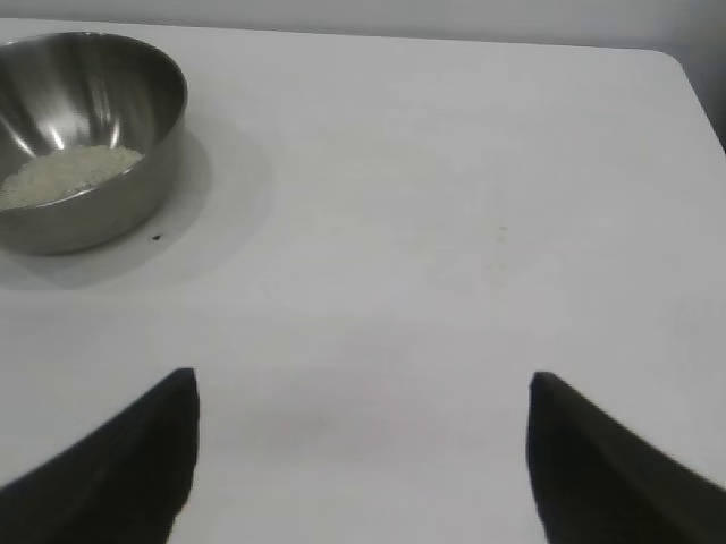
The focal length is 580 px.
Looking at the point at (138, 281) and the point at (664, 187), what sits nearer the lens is the point at (138, 281).
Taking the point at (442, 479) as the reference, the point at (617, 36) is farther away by 331 mm.
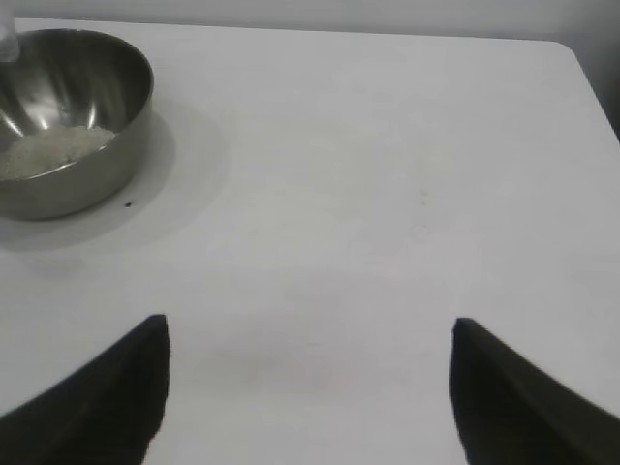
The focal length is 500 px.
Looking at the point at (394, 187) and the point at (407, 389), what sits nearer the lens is the point at (407, 389).
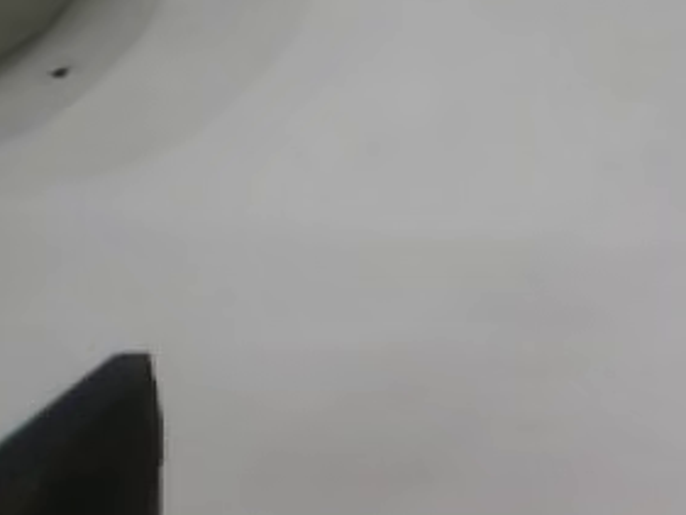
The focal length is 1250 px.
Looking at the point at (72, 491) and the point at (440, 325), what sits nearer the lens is the point at (72, 491).
